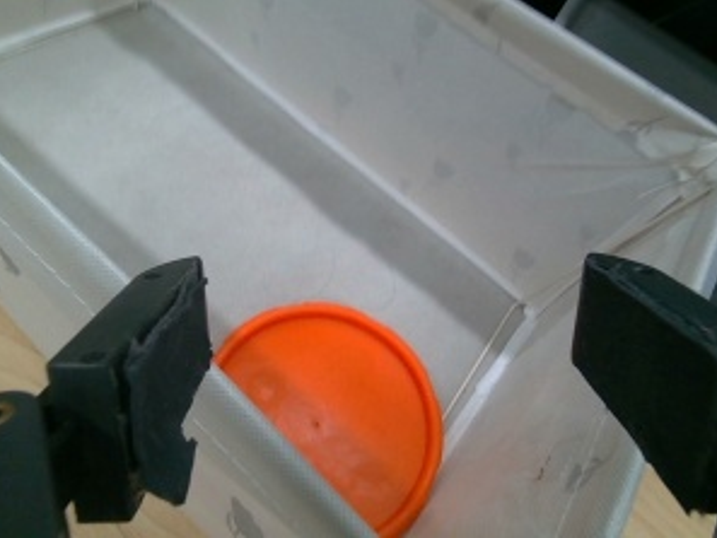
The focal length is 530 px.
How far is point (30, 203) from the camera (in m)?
0.150
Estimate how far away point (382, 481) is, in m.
0.291
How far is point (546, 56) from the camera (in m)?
0.312
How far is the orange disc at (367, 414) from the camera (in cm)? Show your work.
Actual size ≈ 13.0 cm
Opposite edges: (270, 311), (431, 481)
Apparent size = √((431 − 270)² + (481 − 311)²) = 234 px
Depth = focal length × actual size ÷ apparent size = 530 × 13.0 ÷ 234 = 29.4 cm
